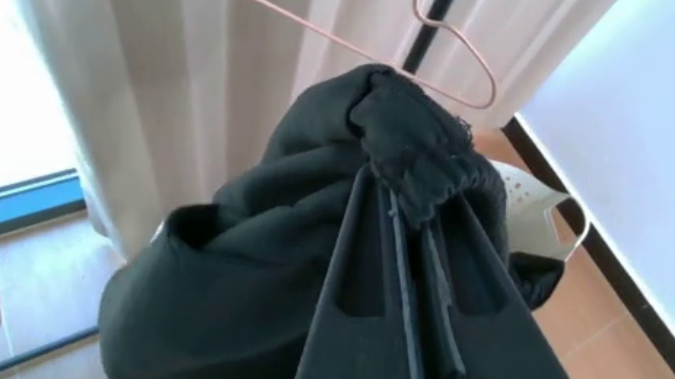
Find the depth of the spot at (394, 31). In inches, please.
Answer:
Estimated at 38 in.
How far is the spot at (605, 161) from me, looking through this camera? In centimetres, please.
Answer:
The camera is 151 cm from the spot at (605, 161).
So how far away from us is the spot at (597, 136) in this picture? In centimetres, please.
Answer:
Close to 151 cm.
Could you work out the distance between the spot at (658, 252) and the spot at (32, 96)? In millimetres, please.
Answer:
They're about 1762 mm apart.
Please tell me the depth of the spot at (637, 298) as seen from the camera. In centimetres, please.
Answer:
Estimated at 154 cm.
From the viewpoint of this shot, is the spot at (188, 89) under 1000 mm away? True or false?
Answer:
true
